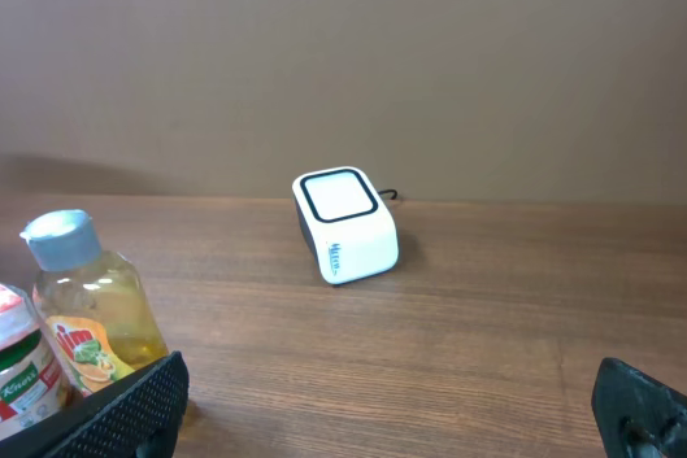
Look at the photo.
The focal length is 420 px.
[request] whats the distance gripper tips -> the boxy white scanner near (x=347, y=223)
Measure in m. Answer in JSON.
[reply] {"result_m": 0.35}
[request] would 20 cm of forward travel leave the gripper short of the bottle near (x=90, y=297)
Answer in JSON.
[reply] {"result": false}
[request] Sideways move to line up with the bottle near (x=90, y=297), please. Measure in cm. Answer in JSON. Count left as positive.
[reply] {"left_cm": 18}
